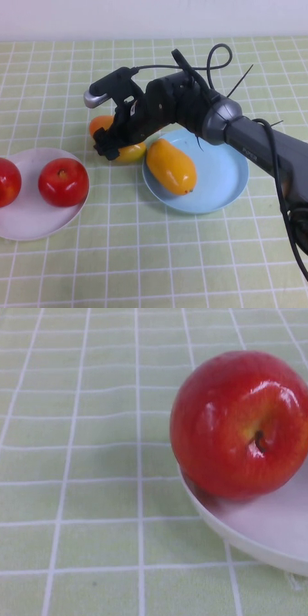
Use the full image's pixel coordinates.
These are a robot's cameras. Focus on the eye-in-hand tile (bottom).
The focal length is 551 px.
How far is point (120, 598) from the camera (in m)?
0.28
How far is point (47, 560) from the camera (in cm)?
30.0
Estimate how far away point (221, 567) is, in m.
0.29
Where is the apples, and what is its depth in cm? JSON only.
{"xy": [242, 424], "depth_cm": 28.2}
